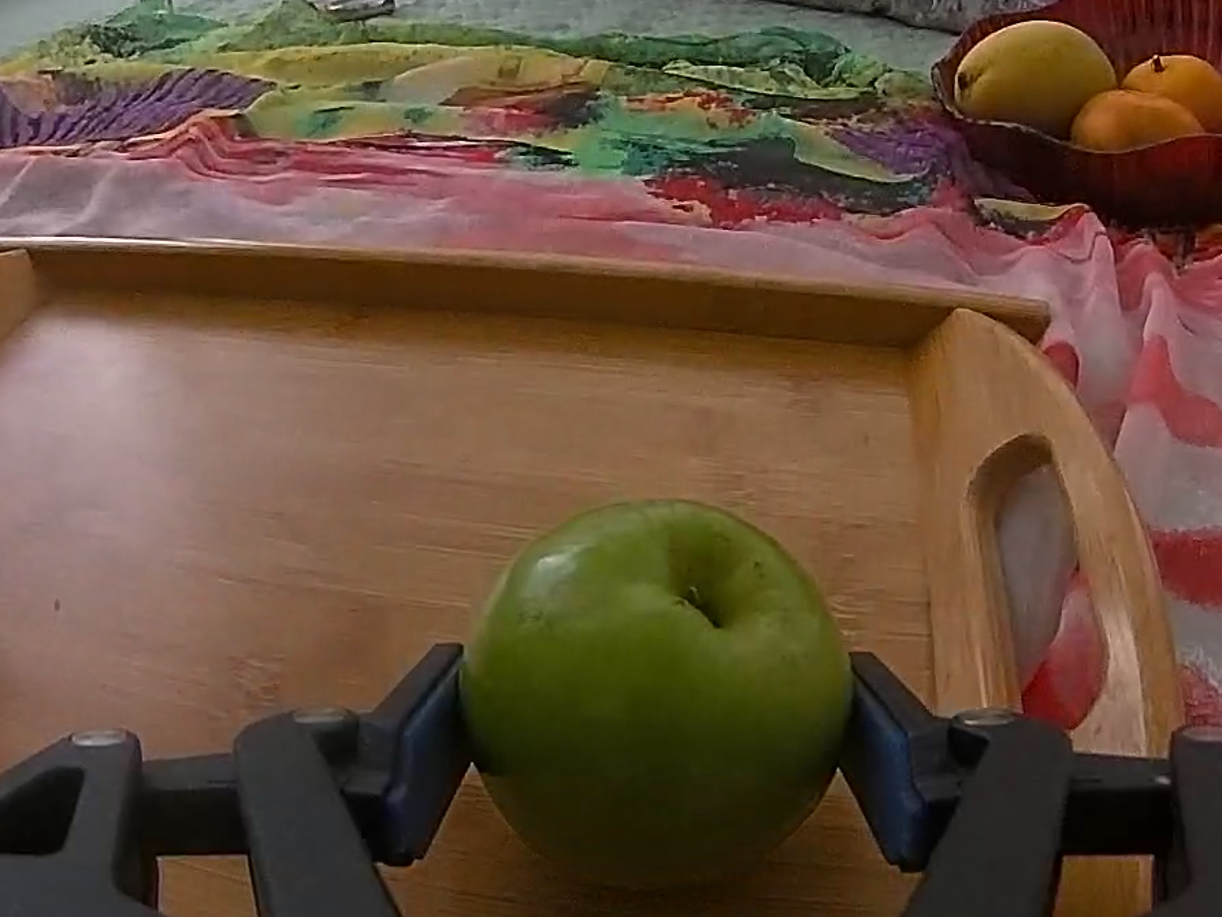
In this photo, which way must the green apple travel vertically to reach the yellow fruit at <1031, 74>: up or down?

up

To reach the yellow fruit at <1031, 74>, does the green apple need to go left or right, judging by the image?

right

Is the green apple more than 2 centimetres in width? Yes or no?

yes

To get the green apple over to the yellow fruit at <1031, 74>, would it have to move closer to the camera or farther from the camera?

farther

